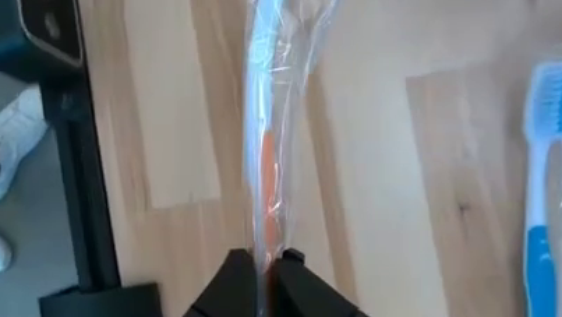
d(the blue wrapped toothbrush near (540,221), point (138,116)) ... 17.7 cm.
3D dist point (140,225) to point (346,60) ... 11.9 cm.
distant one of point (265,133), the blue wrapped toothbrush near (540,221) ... The blue wrapped toothbrush near (540,221).
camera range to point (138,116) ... 20.8 cm.
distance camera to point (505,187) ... 20.1 cm.
